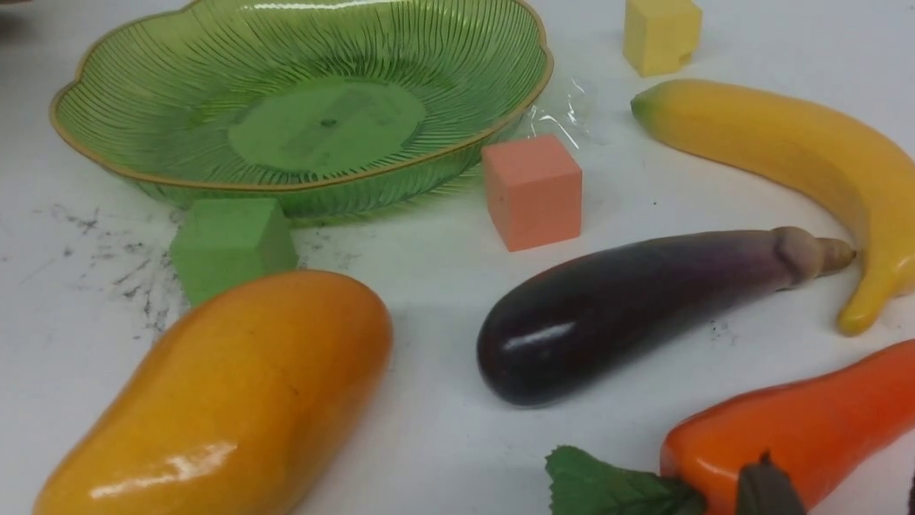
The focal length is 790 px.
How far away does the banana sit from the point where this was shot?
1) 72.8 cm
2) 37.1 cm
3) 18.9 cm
2) 37.1 cm

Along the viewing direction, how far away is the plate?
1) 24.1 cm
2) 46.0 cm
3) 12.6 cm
2) 46.0 cm

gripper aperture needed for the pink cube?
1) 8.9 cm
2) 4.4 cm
2) 4.4 cm

